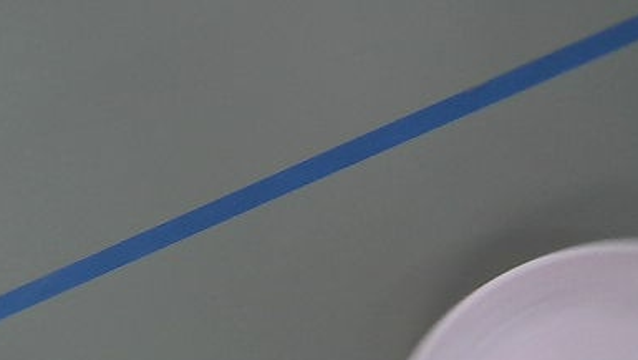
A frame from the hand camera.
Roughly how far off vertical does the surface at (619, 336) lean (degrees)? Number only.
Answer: 87
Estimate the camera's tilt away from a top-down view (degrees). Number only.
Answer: 6
